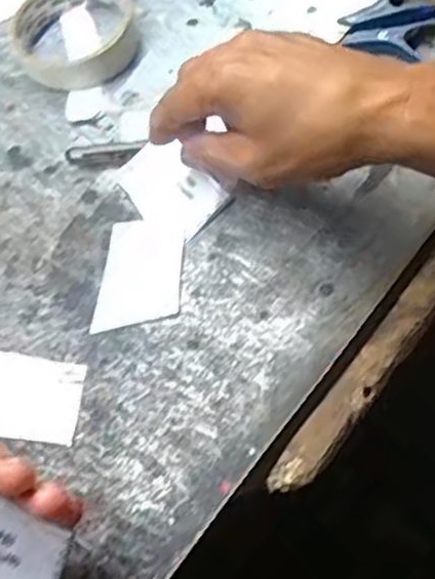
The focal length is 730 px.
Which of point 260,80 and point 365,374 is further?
point 365,374

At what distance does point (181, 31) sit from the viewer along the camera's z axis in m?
0.50

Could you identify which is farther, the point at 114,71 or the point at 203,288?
the point at 114,71

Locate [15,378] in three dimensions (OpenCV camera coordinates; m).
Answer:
(-0.106, 0.047, 0.403)

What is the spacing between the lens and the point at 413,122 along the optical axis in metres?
0.31

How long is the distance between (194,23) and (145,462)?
30.2 centimetres

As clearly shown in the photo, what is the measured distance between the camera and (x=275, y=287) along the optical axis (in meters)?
0.40

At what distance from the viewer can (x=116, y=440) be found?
14.92 inches

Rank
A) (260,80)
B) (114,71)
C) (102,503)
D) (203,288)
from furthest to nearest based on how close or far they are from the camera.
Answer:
1. (114,71)
2. (203,288)
3. (102,503)
4. (260,80)

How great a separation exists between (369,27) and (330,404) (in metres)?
0.24

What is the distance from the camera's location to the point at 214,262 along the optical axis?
1.355 feet

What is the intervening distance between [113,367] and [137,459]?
53 mm

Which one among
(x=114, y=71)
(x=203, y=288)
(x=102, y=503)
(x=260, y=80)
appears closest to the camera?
(x=260, y=80)

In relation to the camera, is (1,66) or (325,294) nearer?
(325,294)

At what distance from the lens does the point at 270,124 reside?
0.33m

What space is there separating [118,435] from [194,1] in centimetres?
30.9

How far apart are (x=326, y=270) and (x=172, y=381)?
101mm

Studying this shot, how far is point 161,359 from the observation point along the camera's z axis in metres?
0.39

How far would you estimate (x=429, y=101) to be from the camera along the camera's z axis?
1.020 feet

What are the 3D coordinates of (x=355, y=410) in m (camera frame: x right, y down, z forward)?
(0.069, 0.061, 0.366)

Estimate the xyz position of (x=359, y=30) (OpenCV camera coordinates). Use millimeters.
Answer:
(91, -166, 455)

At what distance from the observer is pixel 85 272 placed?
1.402 ft

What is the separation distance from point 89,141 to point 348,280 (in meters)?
0.19
